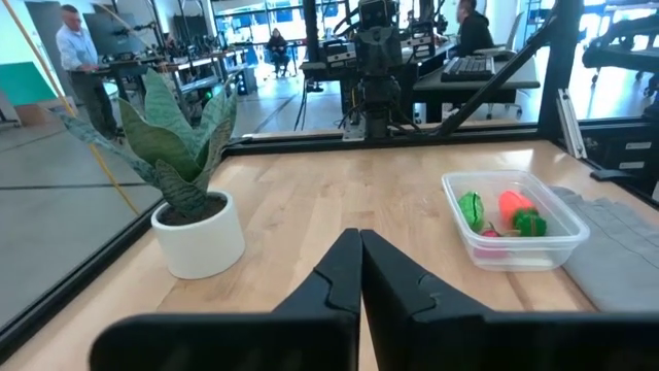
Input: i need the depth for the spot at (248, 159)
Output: roughly 76.5 centimetres
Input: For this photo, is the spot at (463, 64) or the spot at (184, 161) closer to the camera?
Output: the spot at (184, 161)
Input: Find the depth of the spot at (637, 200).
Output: roughly 45.5 centimetres
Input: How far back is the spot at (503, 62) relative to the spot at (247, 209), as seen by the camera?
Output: roughly 64.4 centimetres
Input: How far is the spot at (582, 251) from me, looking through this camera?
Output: roughly 36.3 centimetres
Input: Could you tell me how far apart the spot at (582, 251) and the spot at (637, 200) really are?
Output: roughly 18.1 centimetres
